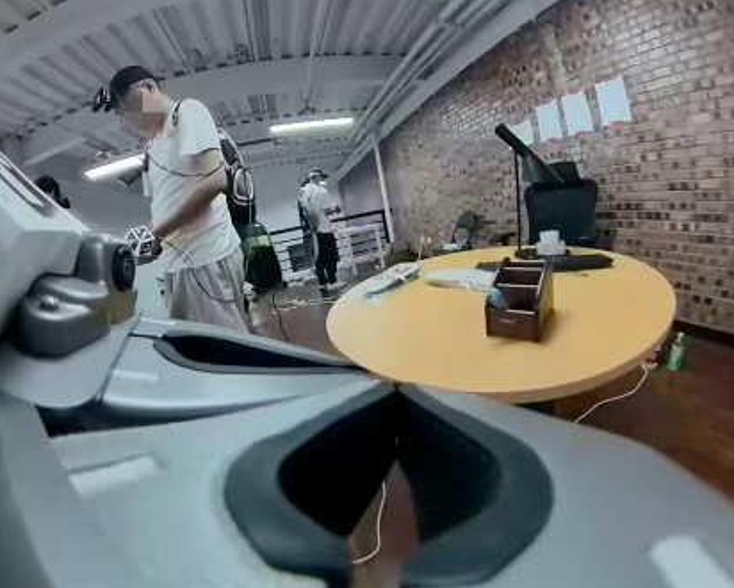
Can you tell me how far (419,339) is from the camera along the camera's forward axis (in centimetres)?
56.1

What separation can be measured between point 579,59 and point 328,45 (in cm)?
263.0

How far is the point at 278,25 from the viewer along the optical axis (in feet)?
5.97

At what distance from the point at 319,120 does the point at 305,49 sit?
3.543 feet

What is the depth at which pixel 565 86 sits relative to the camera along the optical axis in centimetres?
128.1

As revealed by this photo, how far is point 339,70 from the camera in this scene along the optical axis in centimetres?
258.7

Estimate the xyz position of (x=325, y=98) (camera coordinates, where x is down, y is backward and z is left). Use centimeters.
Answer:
(-317.7, -373.4, 77.4)

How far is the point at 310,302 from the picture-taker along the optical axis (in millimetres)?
3613

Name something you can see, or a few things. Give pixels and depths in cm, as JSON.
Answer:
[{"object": "small wooden organizer box", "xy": [519, 294], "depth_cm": 46.9}]

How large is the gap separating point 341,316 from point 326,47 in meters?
3.31

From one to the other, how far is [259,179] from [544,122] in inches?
204.82

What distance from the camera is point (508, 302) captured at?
0.50 metres

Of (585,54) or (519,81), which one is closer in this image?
(585,54)

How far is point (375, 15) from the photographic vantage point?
184.5 cm

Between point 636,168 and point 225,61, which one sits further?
point 225,61

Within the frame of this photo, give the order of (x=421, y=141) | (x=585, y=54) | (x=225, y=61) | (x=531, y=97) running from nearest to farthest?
(x=585, y=54), (x=531, y=97), (x=225, y=61), (x=421, y=141)

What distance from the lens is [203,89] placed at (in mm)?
2345

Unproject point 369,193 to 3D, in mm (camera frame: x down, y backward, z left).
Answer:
(-2065, -5274, -30)
